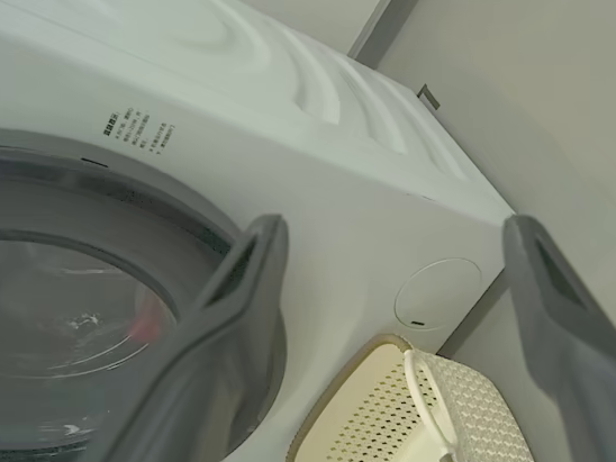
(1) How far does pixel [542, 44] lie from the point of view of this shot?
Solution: around 65.0 centimetres
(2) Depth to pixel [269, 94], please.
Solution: around 48.9 centimetres
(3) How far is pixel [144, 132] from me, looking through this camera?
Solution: around 40.5 centimetres
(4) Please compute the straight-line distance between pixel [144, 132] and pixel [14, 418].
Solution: around 36.6 centimetres
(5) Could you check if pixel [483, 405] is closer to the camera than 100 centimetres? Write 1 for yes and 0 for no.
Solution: 1
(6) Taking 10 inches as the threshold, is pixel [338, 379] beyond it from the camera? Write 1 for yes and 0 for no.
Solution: 1
